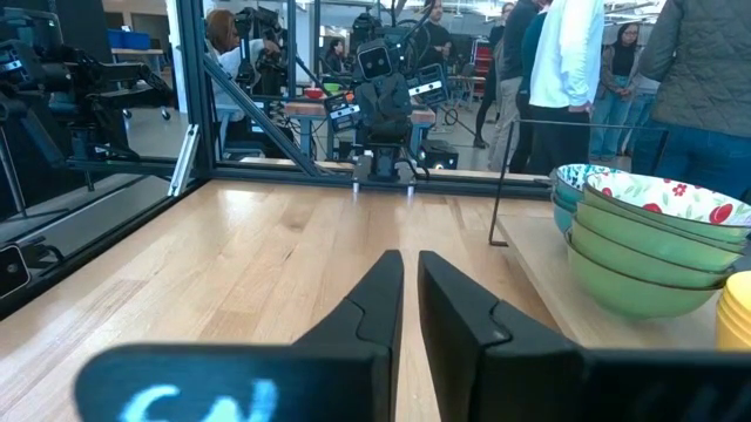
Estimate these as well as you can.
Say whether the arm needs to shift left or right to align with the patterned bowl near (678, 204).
right
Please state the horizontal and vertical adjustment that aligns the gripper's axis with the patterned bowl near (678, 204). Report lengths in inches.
right by 10.5 in; down by 2.4 in
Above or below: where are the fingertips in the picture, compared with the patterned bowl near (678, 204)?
below
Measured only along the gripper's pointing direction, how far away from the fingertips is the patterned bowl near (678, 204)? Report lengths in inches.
~9.1 in
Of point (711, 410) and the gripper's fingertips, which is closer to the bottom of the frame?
point (711, 410)
